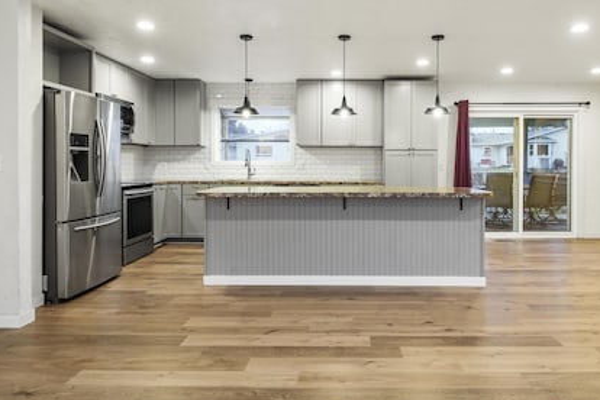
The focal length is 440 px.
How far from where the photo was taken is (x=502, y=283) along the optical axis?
415 cm

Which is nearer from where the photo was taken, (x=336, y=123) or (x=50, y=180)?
(x=50, y=180)

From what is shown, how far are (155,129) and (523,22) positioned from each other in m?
5.10

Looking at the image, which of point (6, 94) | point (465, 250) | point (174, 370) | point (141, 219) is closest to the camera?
point (174, 370)

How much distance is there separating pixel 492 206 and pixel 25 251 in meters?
5.97

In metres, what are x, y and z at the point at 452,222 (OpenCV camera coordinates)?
(1.44, 0.21, 4.03)

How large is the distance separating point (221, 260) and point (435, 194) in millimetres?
2092

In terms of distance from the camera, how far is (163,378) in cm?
249

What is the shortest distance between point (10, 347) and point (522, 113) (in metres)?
6.57

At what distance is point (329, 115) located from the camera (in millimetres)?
6270

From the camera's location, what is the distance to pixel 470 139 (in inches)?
255

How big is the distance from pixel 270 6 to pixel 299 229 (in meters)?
1.99

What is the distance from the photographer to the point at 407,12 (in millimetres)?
3436

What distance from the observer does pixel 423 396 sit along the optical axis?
7.17 ft

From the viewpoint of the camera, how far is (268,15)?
3.64m

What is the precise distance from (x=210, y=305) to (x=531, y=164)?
5.24 m

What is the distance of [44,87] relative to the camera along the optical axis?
3.68m

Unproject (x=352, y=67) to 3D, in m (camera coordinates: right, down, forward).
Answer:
(0.68, -1.69, 5.47)

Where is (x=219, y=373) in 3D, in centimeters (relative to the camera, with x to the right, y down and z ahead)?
(-43, 93, 253)

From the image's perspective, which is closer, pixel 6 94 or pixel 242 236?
pixel 6 94

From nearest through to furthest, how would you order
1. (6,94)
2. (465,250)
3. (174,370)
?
(174,370) < (6,94) < (465,250)

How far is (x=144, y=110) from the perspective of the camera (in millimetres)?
6301
